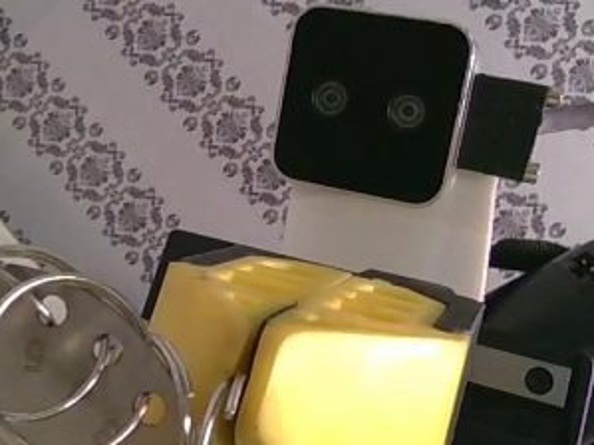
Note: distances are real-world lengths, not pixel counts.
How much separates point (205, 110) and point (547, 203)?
326 mm

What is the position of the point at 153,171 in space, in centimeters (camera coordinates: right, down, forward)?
(-14.1, -4.9, 76.0)

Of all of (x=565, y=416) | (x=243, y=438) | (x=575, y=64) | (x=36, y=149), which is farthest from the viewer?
(x=36, y=149)

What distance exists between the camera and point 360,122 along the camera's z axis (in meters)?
0.183

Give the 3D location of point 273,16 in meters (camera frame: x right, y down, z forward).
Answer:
(-0.023, -0.193, 0.737)

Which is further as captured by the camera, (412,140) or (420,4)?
(420,4)

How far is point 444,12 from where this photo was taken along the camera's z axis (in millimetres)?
718

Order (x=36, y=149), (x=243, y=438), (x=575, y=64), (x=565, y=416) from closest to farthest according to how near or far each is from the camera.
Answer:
(x=243, y=438), (x=565, y=416), (x=575, y=64), (x=36, y=149)

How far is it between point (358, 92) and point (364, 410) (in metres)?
0.094

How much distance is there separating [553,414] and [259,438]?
0.099m

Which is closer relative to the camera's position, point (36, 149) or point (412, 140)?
point (412, 140)

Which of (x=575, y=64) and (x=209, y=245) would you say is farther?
(x=575, y=64)

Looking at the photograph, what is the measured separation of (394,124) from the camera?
181 millimetres

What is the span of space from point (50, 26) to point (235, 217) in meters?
0.266

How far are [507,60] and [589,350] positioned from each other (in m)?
0.522

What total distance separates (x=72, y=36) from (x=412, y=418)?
0.725 metres

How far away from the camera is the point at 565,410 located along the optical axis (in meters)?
0.174

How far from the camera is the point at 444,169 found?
180 mm

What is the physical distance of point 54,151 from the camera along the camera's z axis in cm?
77.0

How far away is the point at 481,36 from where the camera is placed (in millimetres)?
716

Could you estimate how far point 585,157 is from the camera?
0.713 meters

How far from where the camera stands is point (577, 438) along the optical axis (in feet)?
0.559

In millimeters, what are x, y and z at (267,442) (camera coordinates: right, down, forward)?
(-4, 27, 97)
